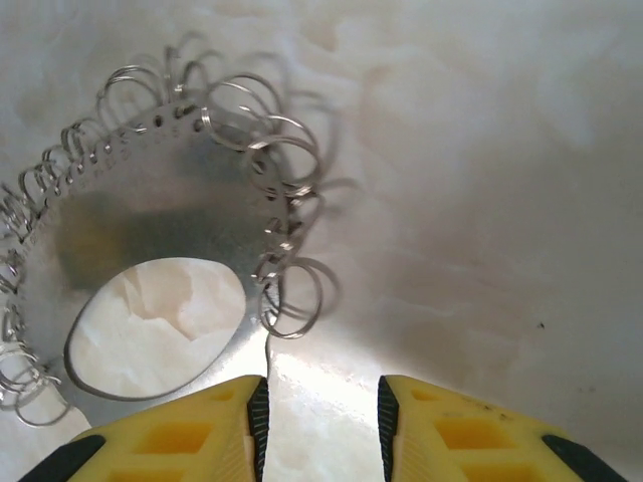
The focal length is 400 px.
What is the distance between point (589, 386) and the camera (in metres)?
0.09

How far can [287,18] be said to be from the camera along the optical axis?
0.392 feet

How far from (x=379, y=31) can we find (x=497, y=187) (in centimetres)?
5.3

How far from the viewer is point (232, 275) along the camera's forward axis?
0.14 meters

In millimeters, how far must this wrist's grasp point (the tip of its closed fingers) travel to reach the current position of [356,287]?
33

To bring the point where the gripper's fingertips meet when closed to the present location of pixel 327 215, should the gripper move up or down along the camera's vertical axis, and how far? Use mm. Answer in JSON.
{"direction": "up", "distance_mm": 44}

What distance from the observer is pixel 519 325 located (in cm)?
9.6

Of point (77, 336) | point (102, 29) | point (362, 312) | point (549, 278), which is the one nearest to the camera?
point (549, 278)

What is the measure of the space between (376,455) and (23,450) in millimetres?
206

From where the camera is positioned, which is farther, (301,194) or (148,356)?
(148,356)

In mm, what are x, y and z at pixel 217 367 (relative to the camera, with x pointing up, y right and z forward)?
(-44, -38, 143)

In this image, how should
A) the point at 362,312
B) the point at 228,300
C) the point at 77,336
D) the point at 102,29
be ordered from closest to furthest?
the point at 362,312 → the point at 228,300 → the point at 102,29 → the point at 77,336

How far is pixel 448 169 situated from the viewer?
10.1 cm

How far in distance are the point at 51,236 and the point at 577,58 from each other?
21.2 cm

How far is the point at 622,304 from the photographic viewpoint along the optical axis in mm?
86

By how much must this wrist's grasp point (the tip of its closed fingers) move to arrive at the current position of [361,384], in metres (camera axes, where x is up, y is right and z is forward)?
(-0.006, 0.011, 0.023)

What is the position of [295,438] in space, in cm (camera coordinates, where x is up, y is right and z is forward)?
(-6.3, -0.8, 12.9)

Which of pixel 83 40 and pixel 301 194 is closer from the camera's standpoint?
pixel 301 194

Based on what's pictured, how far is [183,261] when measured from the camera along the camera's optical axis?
5.77 inches

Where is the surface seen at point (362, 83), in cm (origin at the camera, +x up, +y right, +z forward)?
(4.5, 1.1, 11.0)

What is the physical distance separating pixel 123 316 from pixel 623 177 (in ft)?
0.57

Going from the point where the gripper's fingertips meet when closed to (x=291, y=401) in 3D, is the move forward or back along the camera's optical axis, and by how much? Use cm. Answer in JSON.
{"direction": "forward", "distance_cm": 3.5}

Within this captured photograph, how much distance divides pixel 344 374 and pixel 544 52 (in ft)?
0.32

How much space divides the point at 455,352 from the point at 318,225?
0.05 m

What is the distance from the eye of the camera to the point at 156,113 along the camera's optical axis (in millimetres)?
148

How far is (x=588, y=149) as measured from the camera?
3.43 inches

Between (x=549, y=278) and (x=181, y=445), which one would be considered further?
(x=549, y=278)
